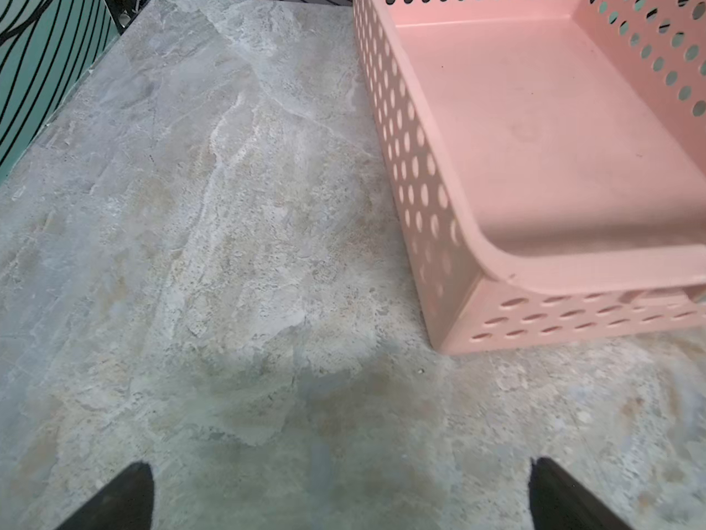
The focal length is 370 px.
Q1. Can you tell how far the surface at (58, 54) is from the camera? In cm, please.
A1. 31.7 cm

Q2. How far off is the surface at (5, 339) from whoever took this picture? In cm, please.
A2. 16.9 cm

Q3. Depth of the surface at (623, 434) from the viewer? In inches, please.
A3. 6.3 in

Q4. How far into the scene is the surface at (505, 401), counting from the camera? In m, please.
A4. 0.164 m

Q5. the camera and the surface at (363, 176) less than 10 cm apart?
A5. No

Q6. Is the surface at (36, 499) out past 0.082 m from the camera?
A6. Yes

